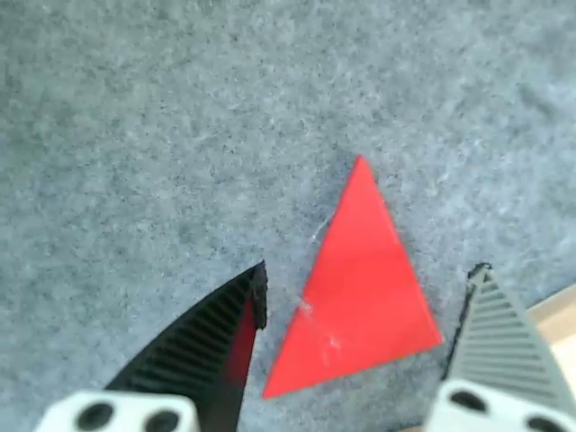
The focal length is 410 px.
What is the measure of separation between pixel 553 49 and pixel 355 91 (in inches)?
2.26

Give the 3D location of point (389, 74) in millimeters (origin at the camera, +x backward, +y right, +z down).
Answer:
(-125, 31, -43)

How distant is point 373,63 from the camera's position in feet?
0.41

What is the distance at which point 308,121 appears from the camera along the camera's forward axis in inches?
5.19

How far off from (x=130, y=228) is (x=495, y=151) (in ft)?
0.41

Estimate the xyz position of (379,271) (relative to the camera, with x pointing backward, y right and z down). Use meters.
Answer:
(-0.135, 0.030, 0.018)

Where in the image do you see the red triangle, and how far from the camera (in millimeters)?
(355, 297), 139 millimeters

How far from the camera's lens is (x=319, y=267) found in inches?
5.49

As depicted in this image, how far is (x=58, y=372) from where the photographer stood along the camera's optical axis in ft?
0.56

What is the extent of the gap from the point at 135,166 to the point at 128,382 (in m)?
0.08

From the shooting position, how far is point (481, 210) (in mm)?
131

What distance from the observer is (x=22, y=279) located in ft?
0.53

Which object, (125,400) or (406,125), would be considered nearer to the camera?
(125,400)

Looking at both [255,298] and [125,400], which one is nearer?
[125,400]

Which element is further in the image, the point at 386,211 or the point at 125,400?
the point at 386,211

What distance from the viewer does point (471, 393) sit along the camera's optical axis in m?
0.07

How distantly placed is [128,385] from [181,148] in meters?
0.08

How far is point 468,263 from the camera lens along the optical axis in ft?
0.45
